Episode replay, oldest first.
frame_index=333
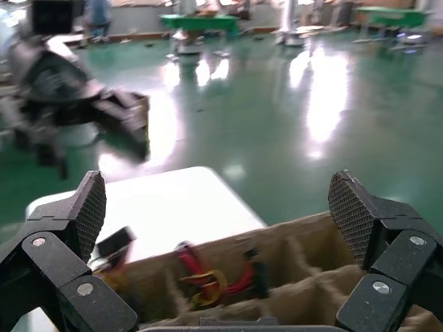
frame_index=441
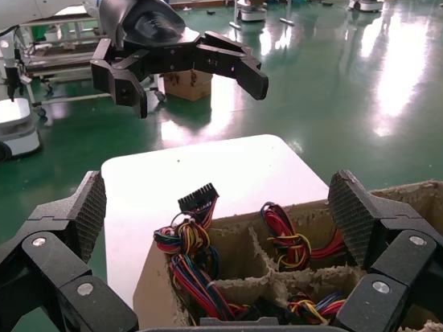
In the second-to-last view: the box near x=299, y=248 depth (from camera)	0.51 m.
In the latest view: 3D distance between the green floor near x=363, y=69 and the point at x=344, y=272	3.93 m.
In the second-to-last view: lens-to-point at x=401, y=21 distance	6.94 m.
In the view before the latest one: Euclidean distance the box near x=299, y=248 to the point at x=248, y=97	3.71 m.
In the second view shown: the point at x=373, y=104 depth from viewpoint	3.13 m.
